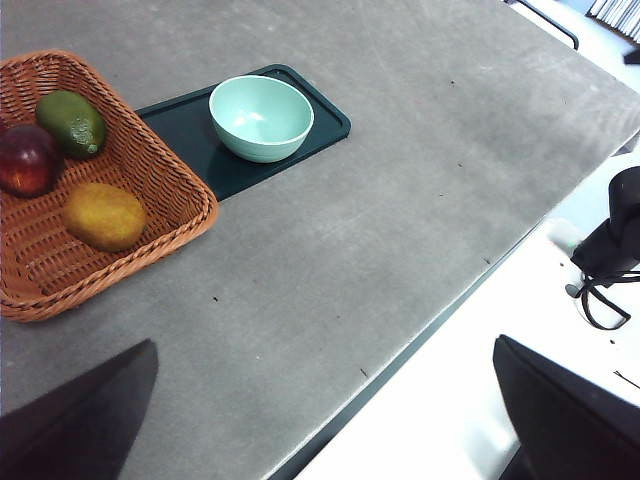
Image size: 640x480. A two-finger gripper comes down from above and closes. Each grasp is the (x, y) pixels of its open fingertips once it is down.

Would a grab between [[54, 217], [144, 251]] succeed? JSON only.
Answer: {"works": true}

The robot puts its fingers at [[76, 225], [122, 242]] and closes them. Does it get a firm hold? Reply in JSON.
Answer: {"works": false, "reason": "too_narrow"}

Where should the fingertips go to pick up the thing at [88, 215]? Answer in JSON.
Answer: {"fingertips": [[54, 235], [156, 214]]}

